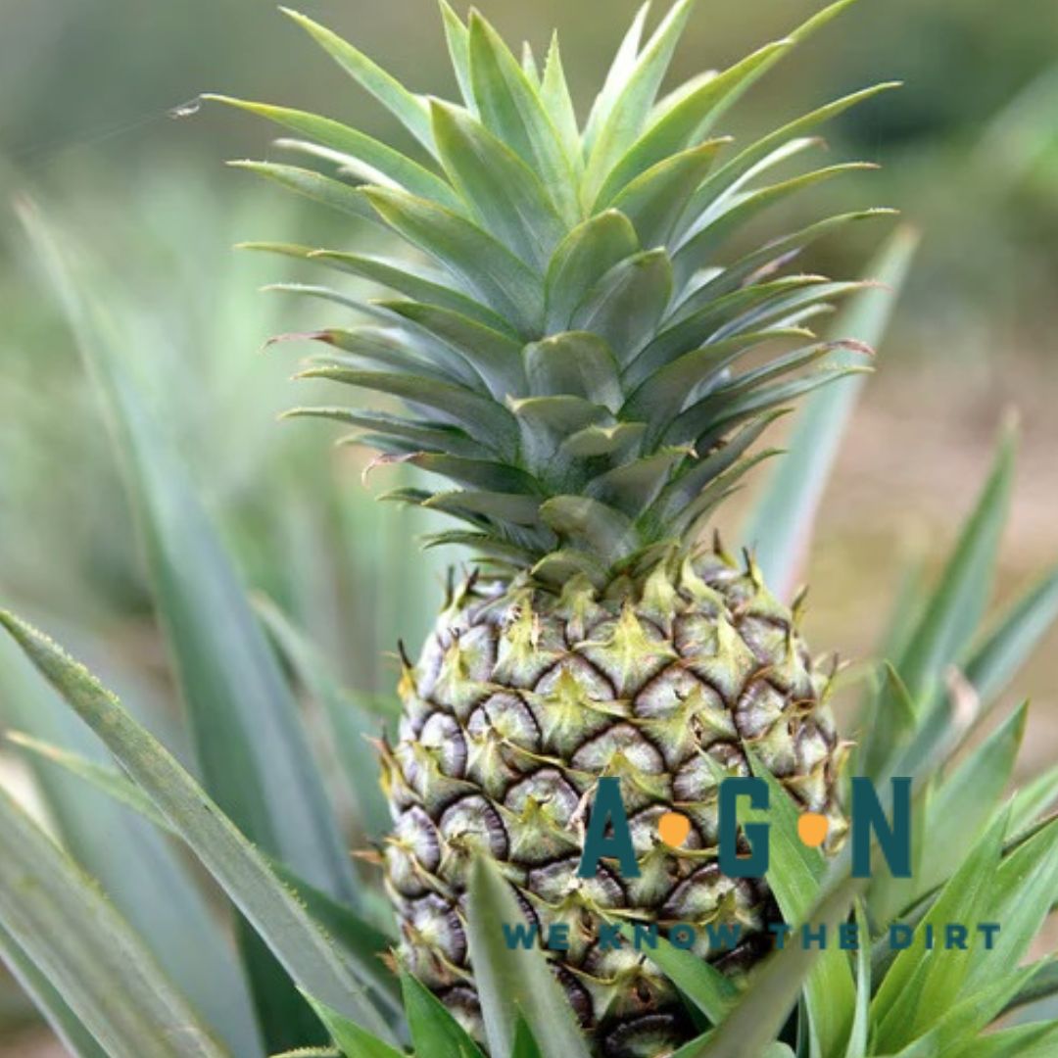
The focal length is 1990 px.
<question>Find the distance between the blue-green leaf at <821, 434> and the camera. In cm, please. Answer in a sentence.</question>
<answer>The depth is 67cm.</answer>
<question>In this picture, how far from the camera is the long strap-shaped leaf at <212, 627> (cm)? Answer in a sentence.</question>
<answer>The depth is 62cm.</answer>
